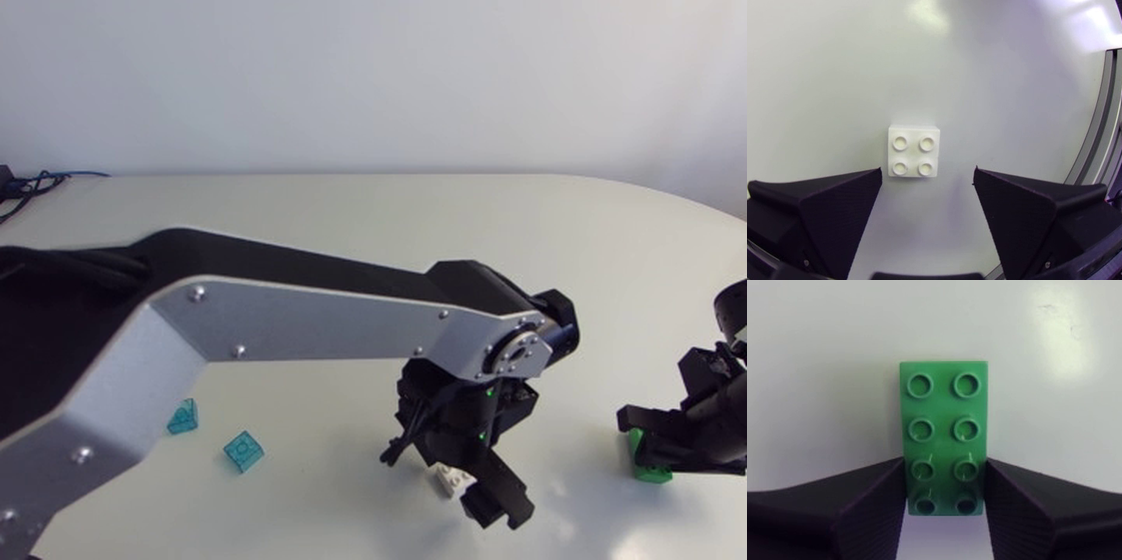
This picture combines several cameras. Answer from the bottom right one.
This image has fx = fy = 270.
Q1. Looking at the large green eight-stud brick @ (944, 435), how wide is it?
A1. I'd say 33 millimeters.

